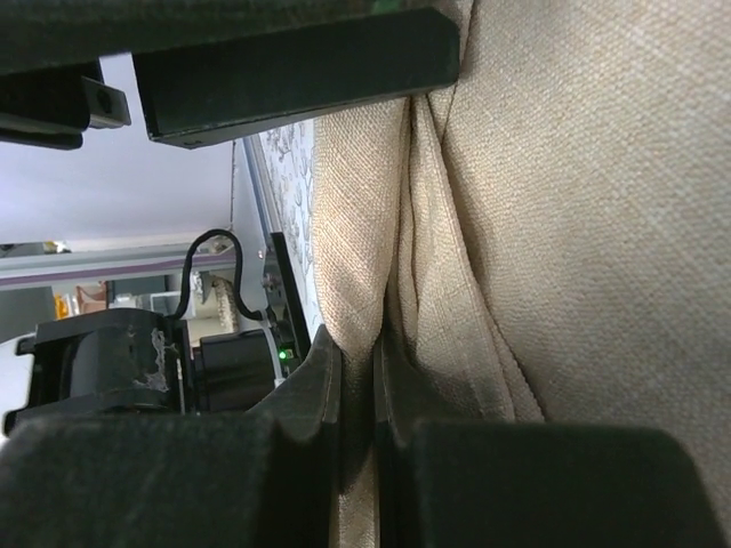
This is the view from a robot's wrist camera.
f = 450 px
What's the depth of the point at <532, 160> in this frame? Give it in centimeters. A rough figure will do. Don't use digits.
Nine centimetres.
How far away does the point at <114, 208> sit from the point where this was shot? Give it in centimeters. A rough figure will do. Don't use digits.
Fifty-five centimetres.
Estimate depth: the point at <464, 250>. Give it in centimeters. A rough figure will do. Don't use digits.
Eleven centimetres.
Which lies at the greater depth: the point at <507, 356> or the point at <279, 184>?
The point at <279, 184>.
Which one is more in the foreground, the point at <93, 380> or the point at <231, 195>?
The point at <93, 380>.
